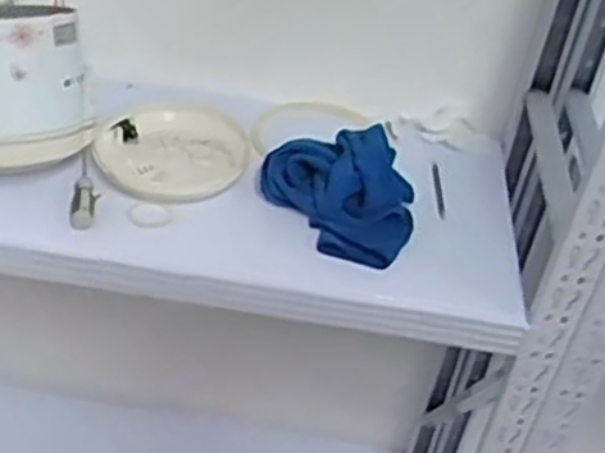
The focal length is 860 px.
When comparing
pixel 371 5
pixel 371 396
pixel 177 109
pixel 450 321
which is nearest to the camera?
pixel 450 321

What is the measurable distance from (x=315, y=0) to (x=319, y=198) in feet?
1.765

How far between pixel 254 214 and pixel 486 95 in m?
0.443

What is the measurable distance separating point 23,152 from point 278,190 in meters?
0.329

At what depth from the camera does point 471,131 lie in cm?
132.7

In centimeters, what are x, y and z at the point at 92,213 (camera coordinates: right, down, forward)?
(-25.9, -1.7, 105.0)

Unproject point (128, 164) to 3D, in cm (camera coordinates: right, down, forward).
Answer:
(-23.8, -8.5, 116.4)

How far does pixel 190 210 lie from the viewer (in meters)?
1.108

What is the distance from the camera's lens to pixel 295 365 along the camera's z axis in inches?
68.30

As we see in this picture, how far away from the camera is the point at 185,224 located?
1.103 meters

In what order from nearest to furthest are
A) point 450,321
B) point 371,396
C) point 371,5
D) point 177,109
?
point 450,321, point 177,109, point 371,5, point 371,396

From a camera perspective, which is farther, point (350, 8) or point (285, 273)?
point (350, 8)

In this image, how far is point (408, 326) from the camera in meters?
1.034

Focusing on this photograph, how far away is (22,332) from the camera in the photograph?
1815mm

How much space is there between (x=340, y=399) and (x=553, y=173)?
2.655 feet

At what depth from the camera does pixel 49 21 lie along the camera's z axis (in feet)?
3.287

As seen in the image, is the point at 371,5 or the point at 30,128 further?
the point at 371,5

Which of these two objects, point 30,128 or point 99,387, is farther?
point 99,387

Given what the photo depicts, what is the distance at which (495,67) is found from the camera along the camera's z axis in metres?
1.332

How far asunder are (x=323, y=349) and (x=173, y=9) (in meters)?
0.713

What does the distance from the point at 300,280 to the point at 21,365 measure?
3.431 ft

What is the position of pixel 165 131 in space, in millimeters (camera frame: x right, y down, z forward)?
(-193, -135, 1207)

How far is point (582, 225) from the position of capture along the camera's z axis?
915 mm
